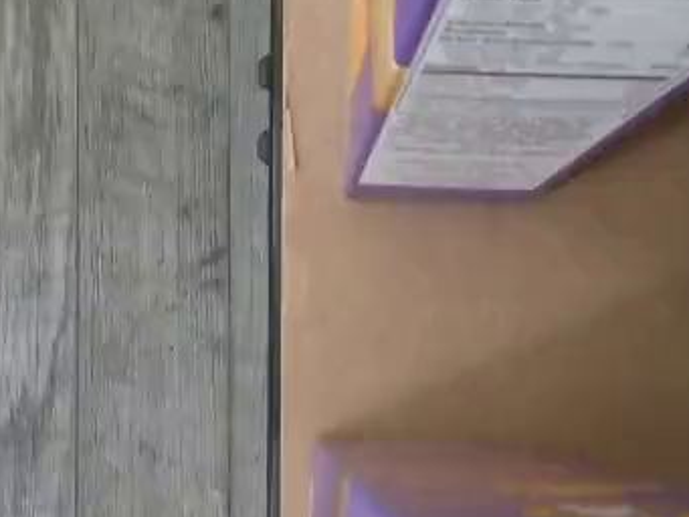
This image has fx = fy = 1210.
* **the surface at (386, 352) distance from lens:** 0.308 m
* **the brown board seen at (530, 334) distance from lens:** 0.310 m
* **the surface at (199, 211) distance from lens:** 0.376 m
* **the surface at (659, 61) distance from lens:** 0.177 m
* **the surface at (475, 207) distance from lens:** 0.312 m
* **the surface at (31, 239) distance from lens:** 0.372 m
